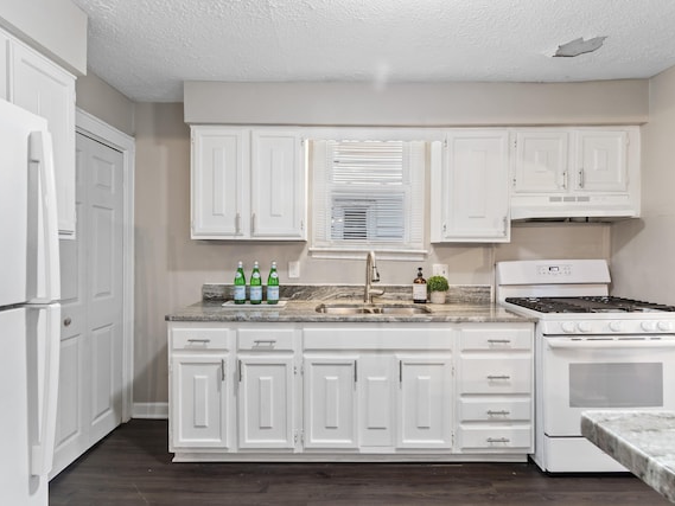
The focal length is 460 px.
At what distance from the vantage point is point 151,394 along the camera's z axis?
3.40 m

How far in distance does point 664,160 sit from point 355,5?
2112mm

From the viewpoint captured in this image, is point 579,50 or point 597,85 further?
point 597,85

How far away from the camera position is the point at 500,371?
264 cm

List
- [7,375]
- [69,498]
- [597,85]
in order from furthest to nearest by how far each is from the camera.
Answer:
1. [597,85]
2. [69,498]
3. [7,375]

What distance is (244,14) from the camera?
7.13ft

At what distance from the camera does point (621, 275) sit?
3178 millimetres

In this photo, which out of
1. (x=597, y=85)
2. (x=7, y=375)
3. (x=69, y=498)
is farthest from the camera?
(x=597, y=85)

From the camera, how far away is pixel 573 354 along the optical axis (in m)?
2.54

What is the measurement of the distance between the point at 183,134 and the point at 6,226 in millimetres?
2397

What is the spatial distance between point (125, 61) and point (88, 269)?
4.22 feet

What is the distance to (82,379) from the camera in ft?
9.12

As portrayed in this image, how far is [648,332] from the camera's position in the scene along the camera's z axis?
2.52m

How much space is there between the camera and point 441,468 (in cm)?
264

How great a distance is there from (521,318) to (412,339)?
0.64 m

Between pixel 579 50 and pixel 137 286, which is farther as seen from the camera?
pixel 137 286

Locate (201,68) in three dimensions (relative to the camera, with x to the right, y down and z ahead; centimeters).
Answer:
(-83, -113, 278)

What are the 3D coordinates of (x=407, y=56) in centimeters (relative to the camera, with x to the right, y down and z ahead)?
(40, -113, 261)

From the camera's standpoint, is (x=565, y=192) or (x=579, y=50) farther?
(x=565, y=192)

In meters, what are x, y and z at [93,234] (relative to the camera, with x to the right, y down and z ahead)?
(-1.56, -0.12, 2.89)

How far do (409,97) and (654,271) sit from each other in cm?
189

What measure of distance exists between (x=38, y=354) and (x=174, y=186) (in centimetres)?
230

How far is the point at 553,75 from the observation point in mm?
2876
